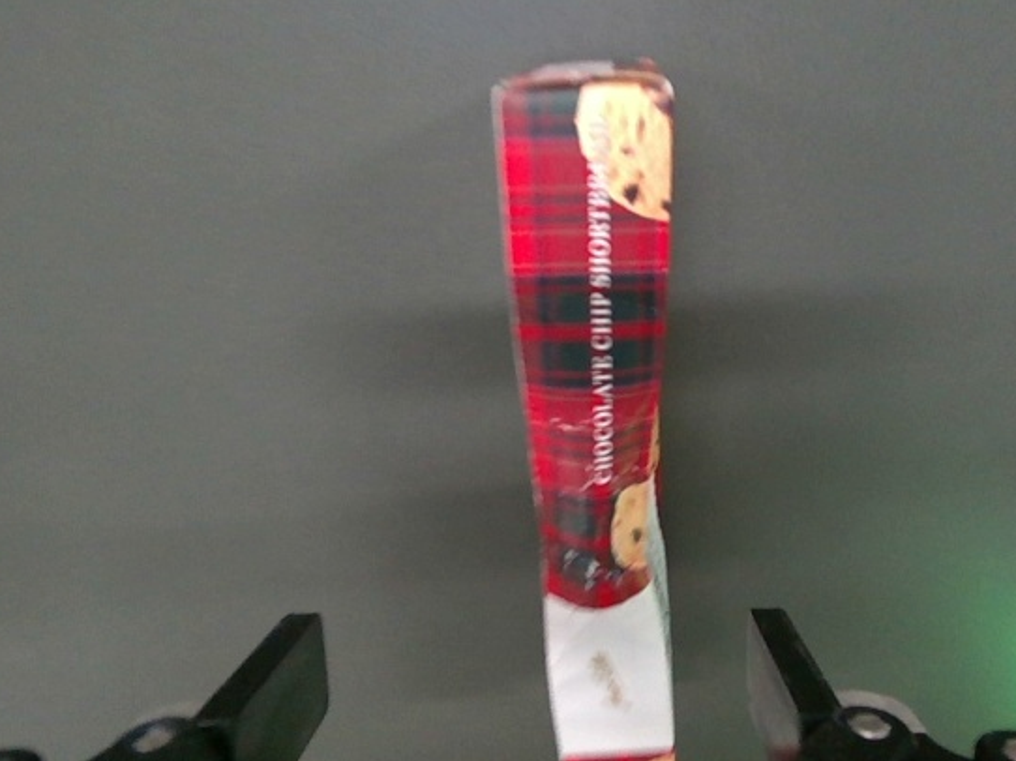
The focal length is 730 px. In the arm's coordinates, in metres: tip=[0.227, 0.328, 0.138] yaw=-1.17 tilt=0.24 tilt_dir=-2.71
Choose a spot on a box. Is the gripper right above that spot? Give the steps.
Box: at (589, 392)
Spot straight below the gripper: (541, 473)
Gap right in the picture ≈ 0.015 m
Gap up in the picture ≈ 0.030 m
Picture right, in the arm's axes = (cos(yaw), sin(yaw)) = (cos(-1.17), sin(-1.17)) = (0.390, -0.921)
Picture up, in the arm's axes = (-sin(yaw), cos(yaw)) = (0.921, 0.390)
Move = gap right · picture right + gap up · picture up = 0.015 · (0.390, -0.921) + 0.030 · (0.921, 0.390) = (0.033, -0.002) m
Target = tip + move = (0.227, 0.328) + (0.033, -0.002) = (0.260, 0.326) m
Distance to move = √(0.033² + (-0.002)²) = 0.033 m
Lined up (within 0.02 m)? 0.033 ≥ 0.02, so no
